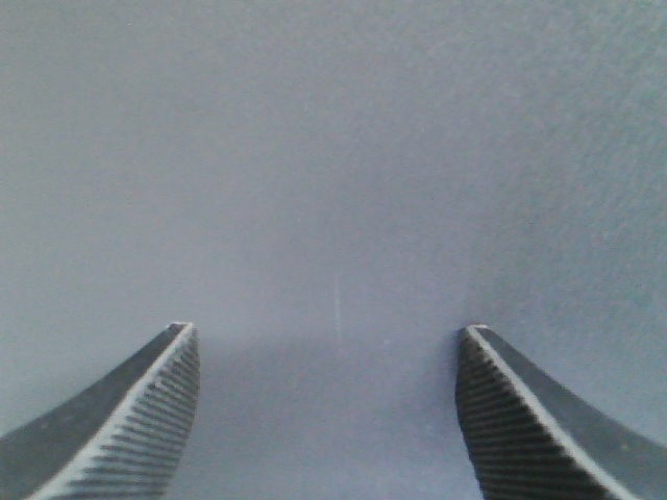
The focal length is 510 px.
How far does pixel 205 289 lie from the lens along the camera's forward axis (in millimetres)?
120

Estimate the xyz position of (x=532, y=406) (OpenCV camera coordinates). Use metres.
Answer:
(0.032, 0.028, 0.084)

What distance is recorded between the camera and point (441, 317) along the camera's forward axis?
0.392 ft

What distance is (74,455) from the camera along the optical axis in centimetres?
6.6

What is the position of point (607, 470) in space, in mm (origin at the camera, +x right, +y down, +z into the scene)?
(34, 30, 66)

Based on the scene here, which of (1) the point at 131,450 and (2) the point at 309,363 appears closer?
(1) the point at 131,450

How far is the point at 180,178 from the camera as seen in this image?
0.375 feet

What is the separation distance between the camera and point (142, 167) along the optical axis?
11.4 centimetres

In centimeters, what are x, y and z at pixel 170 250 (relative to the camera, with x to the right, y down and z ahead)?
(-3.8, 0.4, 11.7)

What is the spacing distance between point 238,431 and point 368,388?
0.035 meters

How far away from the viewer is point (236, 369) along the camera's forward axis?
12.6 cm

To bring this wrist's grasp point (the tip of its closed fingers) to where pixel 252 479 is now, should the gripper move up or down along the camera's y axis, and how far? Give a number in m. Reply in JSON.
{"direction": "down", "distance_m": 0.034}

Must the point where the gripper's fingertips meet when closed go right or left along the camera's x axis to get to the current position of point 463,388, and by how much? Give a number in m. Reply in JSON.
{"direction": "right", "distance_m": 0.028}

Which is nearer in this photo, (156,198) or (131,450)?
(131,450)

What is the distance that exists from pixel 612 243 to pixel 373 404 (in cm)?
6.6

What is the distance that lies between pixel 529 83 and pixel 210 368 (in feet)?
0.314

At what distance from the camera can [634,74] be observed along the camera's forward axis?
3.90 inches

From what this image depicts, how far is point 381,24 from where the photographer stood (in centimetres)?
10.1

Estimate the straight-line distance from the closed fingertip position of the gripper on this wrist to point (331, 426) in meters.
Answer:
0.021

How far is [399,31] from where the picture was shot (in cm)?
10.1

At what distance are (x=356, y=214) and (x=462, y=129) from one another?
0.028m

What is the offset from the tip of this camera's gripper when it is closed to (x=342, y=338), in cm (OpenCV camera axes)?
(0.1, -0.5, 0.3)

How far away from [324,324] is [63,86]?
0.077 m

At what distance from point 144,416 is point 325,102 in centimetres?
6.8
